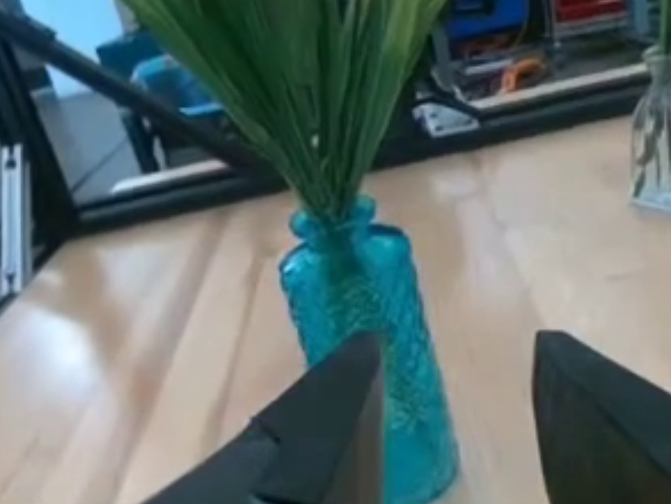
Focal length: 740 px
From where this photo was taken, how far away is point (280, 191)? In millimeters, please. 759 mm.
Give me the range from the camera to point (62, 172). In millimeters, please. 765 mm.
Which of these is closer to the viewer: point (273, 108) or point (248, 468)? Point (248, 468).
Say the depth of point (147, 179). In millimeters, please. 873 mm.
